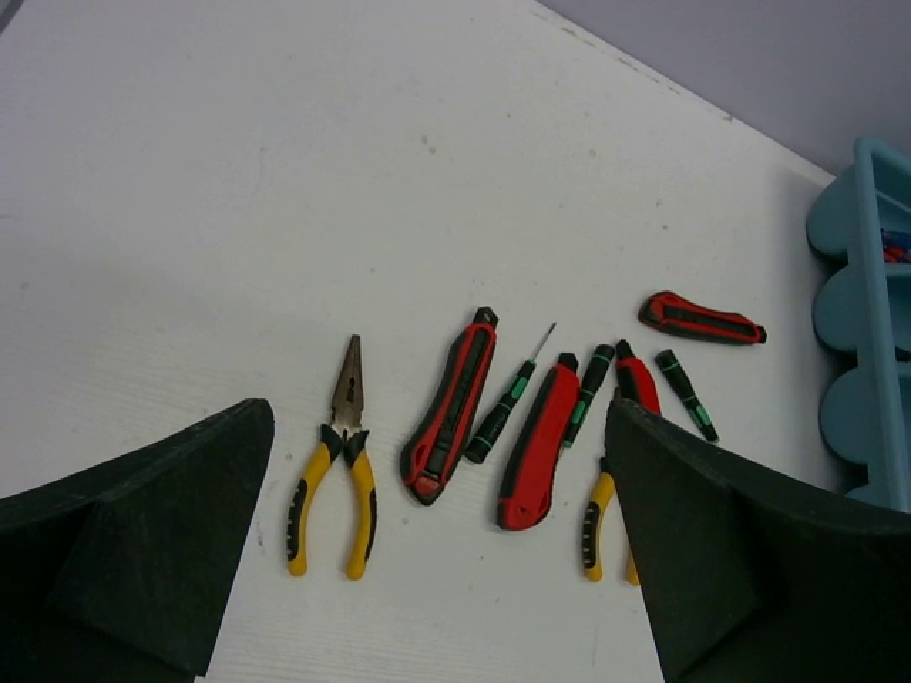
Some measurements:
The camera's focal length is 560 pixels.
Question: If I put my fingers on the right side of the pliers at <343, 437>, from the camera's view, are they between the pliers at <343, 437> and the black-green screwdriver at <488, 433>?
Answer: yes

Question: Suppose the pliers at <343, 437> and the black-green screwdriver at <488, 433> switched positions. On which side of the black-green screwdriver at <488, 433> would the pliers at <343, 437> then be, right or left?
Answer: right

